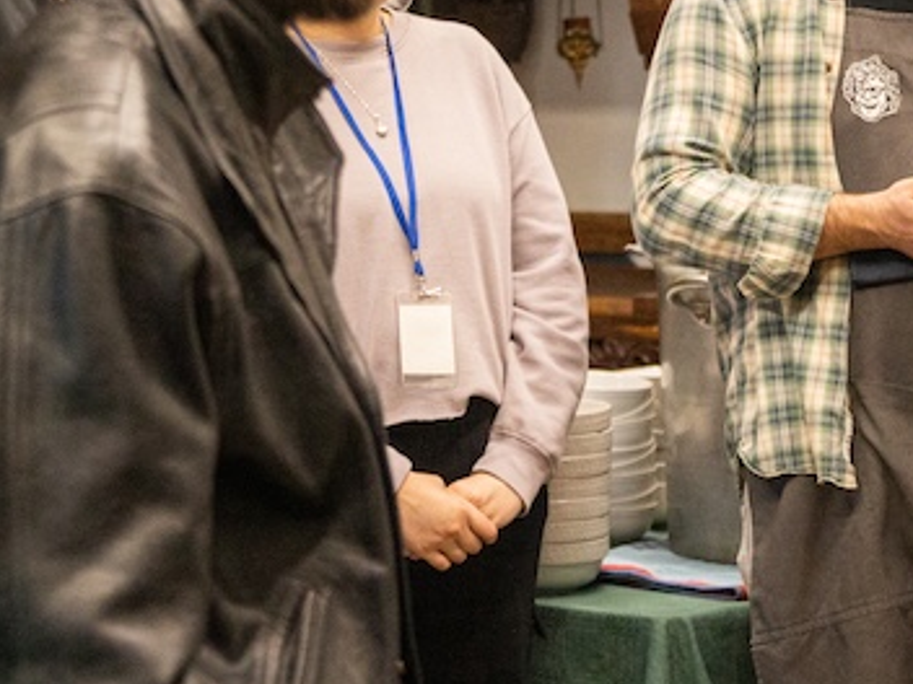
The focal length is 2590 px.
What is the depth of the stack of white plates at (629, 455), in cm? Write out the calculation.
Endpoints: (619, 369), (630, 541)
True size ~ 27.1 cm
Size in the image = sqrt((630 - 619)**2 + (541 - 369)**2) = 172 px
Distance from the camera = focal length * true size / size in the image = 2590 * 27.1 / 172 = 408.1 cm
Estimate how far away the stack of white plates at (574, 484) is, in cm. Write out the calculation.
Endpoints: (590, 398), (570, 590)
True size ~ 28.2 cm
Size in the image = sqrt((590 - 570)**2 + (590 - 398)**2) = 193 px
Distance from the camera = focal length * true size / size in the image = 2590 * 28.2 / 193 = 378.4 cm
